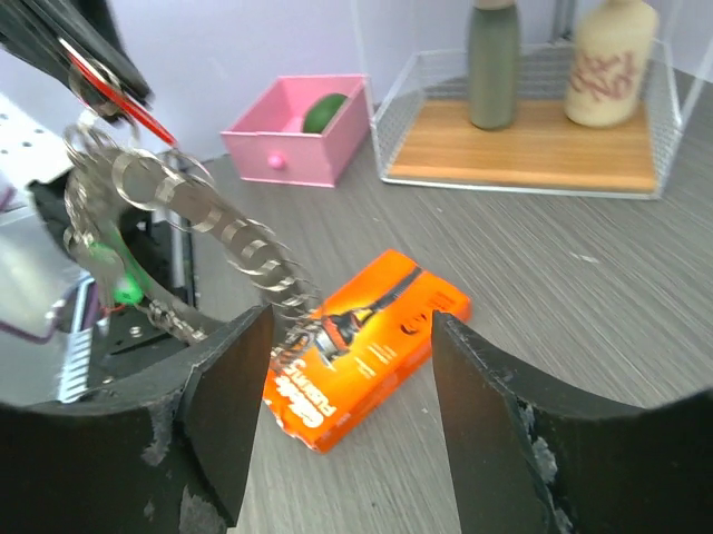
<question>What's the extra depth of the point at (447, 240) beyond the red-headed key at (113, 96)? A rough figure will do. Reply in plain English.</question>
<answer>by 0.30 metres</answer>
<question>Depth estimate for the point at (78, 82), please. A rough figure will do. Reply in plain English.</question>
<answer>Close to 0.16 metres.</answer>
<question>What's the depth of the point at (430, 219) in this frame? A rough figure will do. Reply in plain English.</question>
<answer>About 0.48 metres from the camera.</answer>
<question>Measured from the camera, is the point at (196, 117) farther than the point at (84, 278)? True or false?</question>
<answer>true</answer>
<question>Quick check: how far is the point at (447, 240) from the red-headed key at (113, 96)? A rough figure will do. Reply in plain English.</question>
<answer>About 0.35 metres, straight-line.</answer>
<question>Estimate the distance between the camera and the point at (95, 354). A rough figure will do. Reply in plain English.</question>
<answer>Its depth is about 0.44 metres.</answer>
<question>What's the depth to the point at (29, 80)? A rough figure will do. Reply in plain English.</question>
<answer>0.59 metres or so.</answer>
